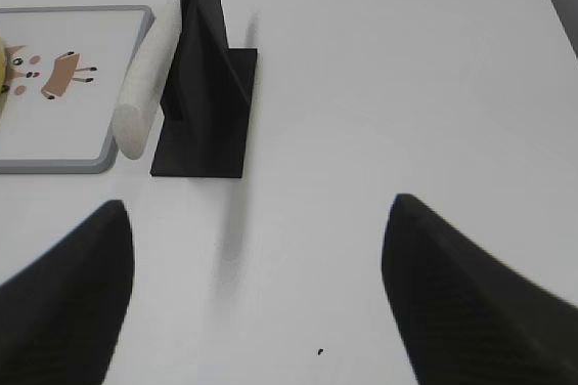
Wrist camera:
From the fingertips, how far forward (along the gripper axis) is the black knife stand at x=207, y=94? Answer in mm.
293
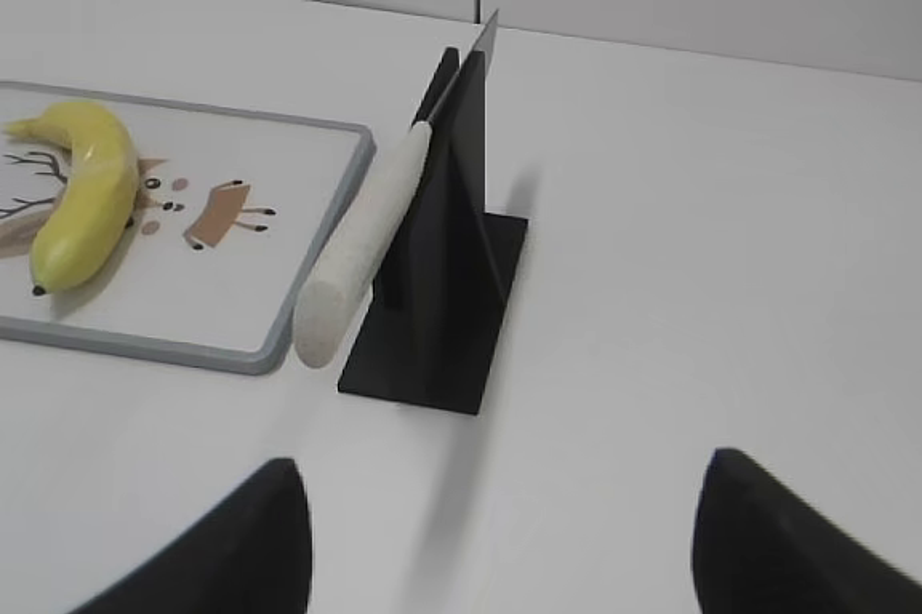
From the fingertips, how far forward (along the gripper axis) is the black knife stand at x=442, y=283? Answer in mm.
291
